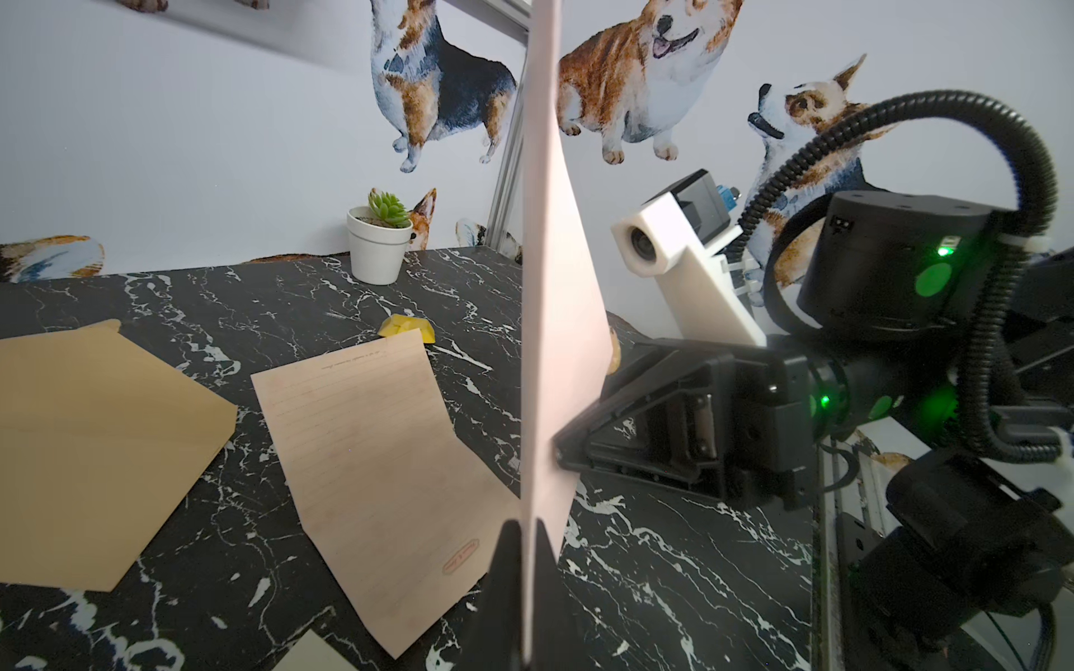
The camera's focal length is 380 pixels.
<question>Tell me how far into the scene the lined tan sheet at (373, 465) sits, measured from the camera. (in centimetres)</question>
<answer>29.3</answer>
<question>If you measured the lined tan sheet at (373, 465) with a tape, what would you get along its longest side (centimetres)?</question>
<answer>19.0</answer>
